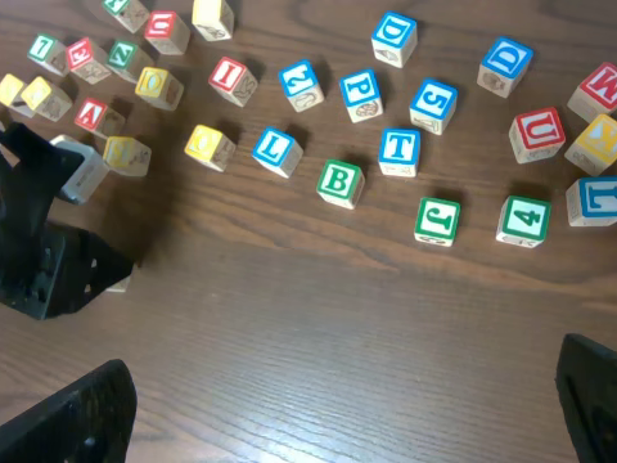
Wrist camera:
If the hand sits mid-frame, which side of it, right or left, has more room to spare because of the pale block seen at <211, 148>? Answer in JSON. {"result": "right"}
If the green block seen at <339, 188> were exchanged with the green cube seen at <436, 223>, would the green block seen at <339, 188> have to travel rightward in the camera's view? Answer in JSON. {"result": "yes"}
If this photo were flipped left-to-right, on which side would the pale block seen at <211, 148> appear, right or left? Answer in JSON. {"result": "right"}
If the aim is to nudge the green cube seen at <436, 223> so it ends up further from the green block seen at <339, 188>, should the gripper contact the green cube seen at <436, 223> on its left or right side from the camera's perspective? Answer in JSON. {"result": "left"}
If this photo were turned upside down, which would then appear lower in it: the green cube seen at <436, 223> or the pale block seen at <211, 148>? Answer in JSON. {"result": "the pale block"}
